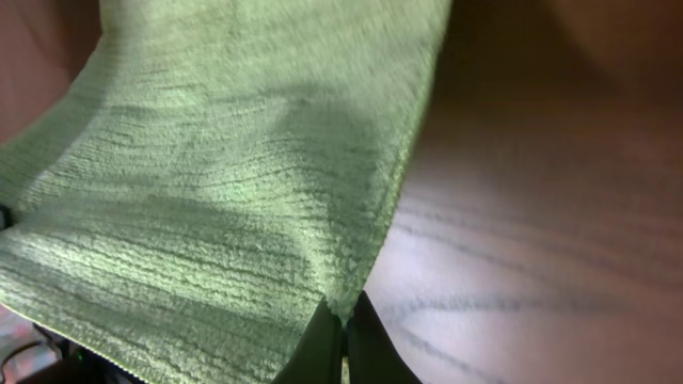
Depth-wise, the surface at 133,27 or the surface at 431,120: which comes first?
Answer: The surface at 431,120, I think.
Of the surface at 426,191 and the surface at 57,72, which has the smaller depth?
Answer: The surface at 426,191, by the look of it.
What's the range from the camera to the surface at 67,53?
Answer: It's 341 millimeters away.
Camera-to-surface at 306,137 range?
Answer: About 176 millimeters from the camera.
